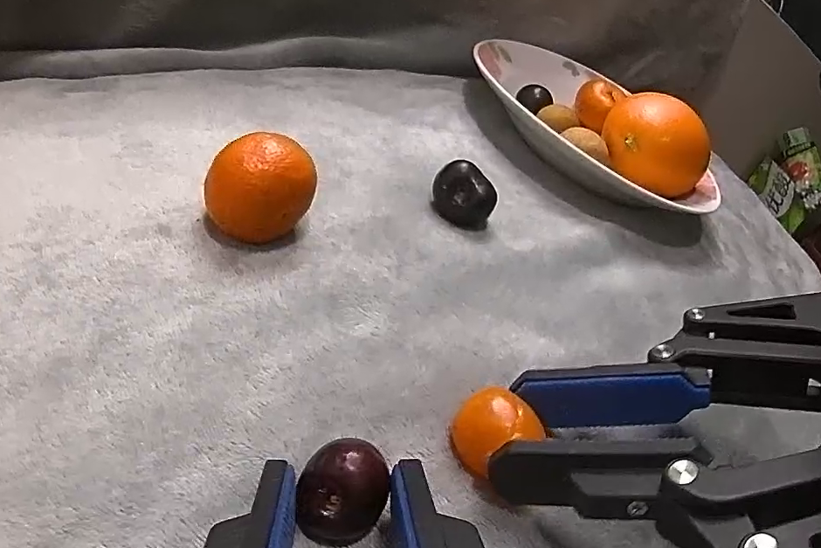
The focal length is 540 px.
Side to side, the width of the small orange @ (258,184) is about 3.4 cm.
The range from the camera to the grey blanket @ (21,378) is 12.4 cm.
